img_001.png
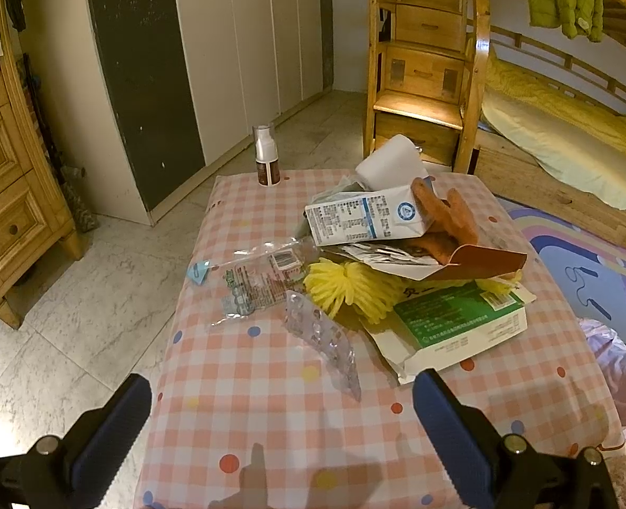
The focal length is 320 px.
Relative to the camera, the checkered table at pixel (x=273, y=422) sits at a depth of 22.1 cm.
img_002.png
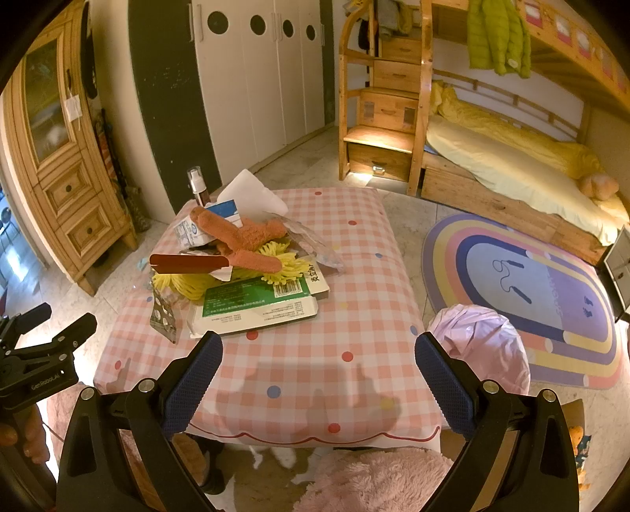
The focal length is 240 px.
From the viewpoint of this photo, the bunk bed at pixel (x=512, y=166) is 91.8 cm away.
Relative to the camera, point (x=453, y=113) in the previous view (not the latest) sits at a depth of 136.1 cm.
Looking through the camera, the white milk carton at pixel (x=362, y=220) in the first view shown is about 26.8 cm away.
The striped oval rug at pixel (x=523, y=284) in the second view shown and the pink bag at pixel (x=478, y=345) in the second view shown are 65.7 cm apart.
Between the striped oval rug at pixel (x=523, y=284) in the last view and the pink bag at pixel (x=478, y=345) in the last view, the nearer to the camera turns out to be the pink bag.
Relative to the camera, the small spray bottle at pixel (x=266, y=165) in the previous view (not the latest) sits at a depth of 45.7 cm.
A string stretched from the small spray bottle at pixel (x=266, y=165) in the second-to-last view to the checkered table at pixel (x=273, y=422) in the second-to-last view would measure 35.1 cm.
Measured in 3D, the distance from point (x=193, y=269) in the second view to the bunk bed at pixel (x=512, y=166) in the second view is 147.7 cm.
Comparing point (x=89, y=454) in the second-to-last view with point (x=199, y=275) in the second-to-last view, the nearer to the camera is point (x=89, y=454) in the second-to-last view.
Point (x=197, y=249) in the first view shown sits 39.6 cm from the camera.
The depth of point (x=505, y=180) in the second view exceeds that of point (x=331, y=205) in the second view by 46.0 cm.
